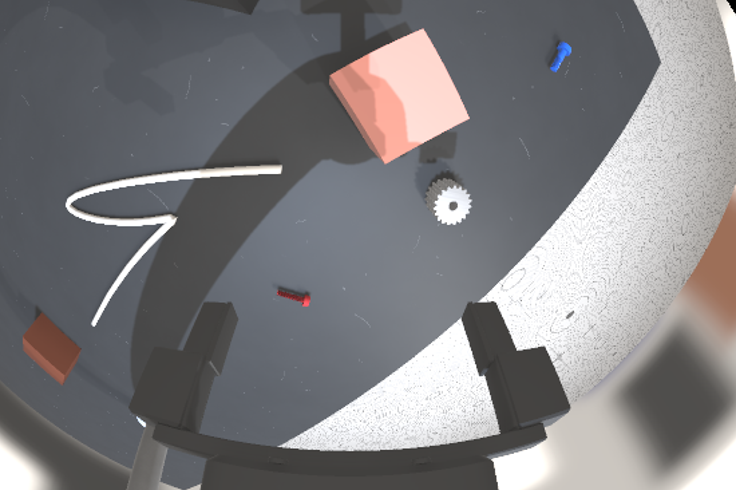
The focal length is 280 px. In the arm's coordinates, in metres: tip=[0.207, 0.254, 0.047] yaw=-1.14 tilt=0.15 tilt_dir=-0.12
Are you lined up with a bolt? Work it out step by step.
Bolt: pixel (296, 297)
Going straight down, the gripper lands at: (337, 207)
Gap right in the image ≈ -0.035 m
Gap up in the image ≈ -0.076 m
Image right, in the arm's axes = (cos(yaw), sin(yaw)) = (cos(-1.14), sin(-1.14)) = (0.418, -0.909)
Image up, in the arm's axes = (-sin(yaw), cos(yaw)) = (0.909, 0.418)
Move = gap right · image right + gap up · image up = -0.035 · (0.418, -0.909) + (-0.076) · (0.909, 0.418) = (-0.084, 0.000) m
Target = tip + move = (0.207, 0.254) + (-0.084, 0.000) = (0.123, 0.254) m
Length of the move = √((-0.084)² + 0.000²) = 0.084 m
Lined up (within 0.02 m)? 0.084 ≥ 0.02, so no
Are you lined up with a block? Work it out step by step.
Block: pixel (51, 348)
Going straight down, the gripper lands at: (337, 207)
Gap right in the image ≈ -0.409 m
Gap up in the image ≈ -0.154 m
Image right, in the arm's axes = (cos(yaw), sin(yaw)) = (cos(-1.14), sin(-1.14)) = (0.418, -0.909)
Image up, in the arm's axes = (-sin(yaw), cos(yaw)) = (0.909, 0.418)
Move = gap right · image right + gap up · image up = -0.409 · (0.418, -0.909) + (-0.154) · (0.909, 0.418) = (-0.311, 0.307) m
Target = tip + move = (0.207, 0.254) + (-0.311, 0.307) = (-0.104, 0.561) m
Length of the move = √((-0.311)² + 0.307²) = 0.437 m
Lined up (within 0.02 m)? 0.437 ≥ 0.02, so no
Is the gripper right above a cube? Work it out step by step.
Cube: pixel (399, 95)
Going straight down, the gripper lands at: (337, 207)
Gap right in the image ≈ 0.029 m
Gap up in the image ≈ 0.078 m
Image right, in the arm's axes = (cos(yaw), sin(yaw)) = (cos(-1.14), sin(-1.14)) = (0.418, -0.909)
Image up, in the arm's axes = (-sin(yaw), cos(yaw)) = (0.909, 0.418)
Move = gap right · image right + gap up · image up = 0.029 · (0.418, -0.909) + 0.078 · (0.909, 0.418) = (0.083, 0.006) m
Target = tip + move = (0.207, 0.254) + (0.083, 0.006) = (0.290, 0.260) m
Length of the move = √(0.083² + 0.006²) = 0.083 m
Lined up (within 0.02 m)? 0.083 ≥ 0.02, so no
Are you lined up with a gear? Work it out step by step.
Gear: pixel (442, 200)
Going straight down, the gripper lands at: (337, 207)
Gap right in the image ≈ 0.071 m
Gap up in the image ≈ 0.011 m
Image right, in the arm's axes = (cos(yaw), sin(yaw)) = (cos(-1.14), sin(-1.14)) = (0.418, -0.909)
Image up, in the arm's axes = (-sin(yaw), cos(yaw)) = (0.909, 0.418)
Move = gap right · image right + gap up · image up = 0.071 · (0.418, -0.909) + 0.011 · (0.909, 0.418) = (0.040, -0.060) m
Target = tip + move = (0.207, 0.254) + (0.040, -0.060) = (0.247, 0.194) m
Length of the move = √(0.040² + (-0.060)²) = 0.072 m
Lined up (within 0.02 m)? 0.072 ≥ 0.02, so no
